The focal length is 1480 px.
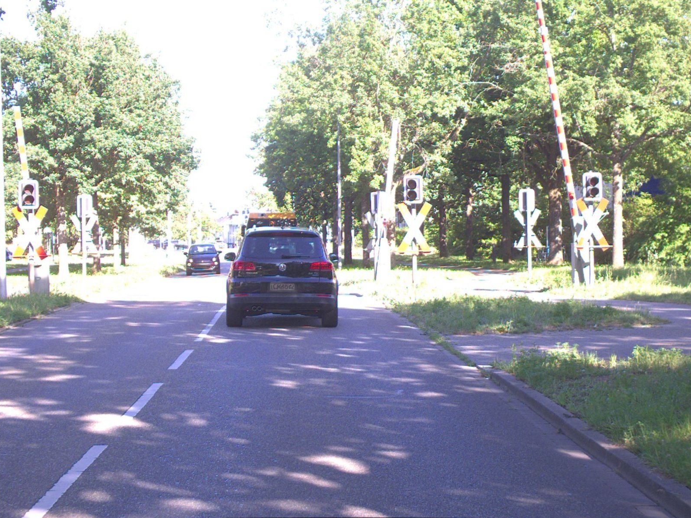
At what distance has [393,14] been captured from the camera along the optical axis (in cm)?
5836

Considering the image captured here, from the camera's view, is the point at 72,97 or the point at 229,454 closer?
the point at 229,454

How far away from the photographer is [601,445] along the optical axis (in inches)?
414

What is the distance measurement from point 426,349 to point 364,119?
3939cm

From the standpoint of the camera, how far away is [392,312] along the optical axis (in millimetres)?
28216

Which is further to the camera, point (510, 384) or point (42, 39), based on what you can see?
point (42, 39)

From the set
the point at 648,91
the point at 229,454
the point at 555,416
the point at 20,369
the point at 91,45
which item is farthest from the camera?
the point at 91,45

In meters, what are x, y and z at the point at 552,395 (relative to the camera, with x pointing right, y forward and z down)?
(1.87, 13.41, 1.23)

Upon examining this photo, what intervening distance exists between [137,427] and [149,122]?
4331 centimetres

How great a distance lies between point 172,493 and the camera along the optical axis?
886 cm

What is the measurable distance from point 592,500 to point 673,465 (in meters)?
0.61

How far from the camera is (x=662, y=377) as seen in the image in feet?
47.0

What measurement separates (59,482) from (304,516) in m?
1.86

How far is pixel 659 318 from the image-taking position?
2417cm

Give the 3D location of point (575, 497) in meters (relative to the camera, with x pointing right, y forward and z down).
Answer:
(1.37, 8.83, 1.42)

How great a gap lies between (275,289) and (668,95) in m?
27.8

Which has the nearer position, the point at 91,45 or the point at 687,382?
the point at 687,382

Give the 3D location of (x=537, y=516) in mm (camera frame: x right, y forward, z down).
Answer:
(1066, 8230, 1422)

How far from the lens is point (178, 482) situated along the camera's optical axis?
9184 millimetres

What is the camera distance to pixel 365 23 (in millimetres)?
52900

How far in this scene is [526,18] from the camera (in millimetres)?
53408

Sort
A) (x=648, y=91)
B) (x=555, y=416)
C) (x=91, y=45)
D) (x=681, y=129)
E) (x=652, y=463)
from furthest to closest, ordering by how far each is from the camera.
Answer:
(x=91, y=45)
(x=681, y=129)
(x=648, y=91)
(x=555, y=416)
(x=652, y=463)

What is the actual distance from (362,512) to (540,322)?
598 inches
